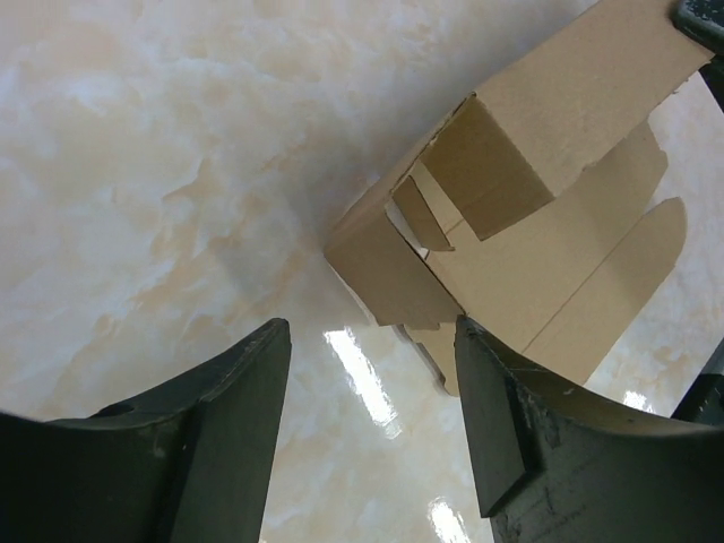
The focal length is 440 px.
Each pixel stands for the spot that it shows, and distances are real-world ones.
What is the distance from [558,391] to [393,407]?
0.156m

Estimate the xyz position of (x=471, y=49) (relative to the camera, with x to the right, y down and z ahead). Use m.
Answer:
(0.069, -0.149, 0.292)

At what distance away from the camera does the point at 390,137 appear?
252 millimetres

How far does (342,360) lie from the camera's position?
221 mm

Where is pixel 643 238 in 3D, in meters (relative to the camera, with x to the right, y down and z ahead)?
(0.223, -0.028, 0.355)

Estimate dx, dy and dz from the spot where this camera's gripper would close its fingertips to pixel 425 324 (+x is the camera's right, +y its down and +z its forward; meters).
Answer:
(0.025, 0.004, 0.049)

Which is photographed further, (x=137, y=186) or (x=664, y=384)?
(x=664, y=384)

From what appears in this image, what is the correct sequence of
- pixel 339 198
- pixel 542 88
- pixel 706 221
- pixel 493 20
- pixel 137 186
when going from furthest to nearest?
pixel 706 221, pixel 493 20, pixel 339 198, pixel 137 186, pixel 542 88

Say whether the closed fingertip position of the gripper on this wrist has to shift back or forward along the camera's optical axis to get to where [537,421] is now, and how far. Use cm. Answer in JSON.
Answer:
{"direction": "back", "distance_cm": 7.6}

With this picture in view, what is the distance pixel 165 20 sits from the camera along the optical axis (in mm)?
200

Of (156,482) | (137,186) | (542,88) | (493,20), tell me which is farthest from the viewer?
(493,20)

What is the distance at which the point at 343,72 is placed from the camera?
242 millimetres

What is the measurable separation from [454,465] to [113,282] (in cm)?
19.5

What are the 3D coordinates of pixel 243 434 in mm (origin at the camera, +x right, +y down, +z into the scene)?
(-27, 36, 97)

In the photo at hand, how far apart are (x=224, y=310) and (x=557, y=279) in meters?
0.218

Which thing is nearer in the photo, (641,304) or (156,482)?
(156,482)

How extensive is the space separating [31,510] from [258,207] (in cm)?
17.7

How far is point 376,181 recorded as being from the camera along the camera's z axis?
0.798 feet

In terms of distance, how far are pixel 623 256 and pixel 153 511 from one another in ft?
1.183

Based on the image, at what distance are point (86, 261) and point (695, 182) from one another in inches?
19.43

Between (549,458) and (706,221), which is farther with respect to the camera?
(706,221)

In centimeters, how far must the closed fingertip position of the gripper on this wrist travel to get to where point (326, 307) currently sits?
7.4

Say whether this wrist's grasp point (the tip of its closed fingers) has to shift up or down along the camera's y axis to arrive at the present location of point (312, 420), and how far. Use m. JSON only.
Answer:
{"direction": "down", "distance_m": 0.051}

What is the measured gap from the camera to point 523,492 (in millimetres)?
80

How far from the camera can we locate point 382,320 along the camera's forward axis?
0.740ft

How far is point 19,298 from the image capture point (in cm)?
16.2

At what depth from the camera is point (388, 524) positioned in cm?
22.1
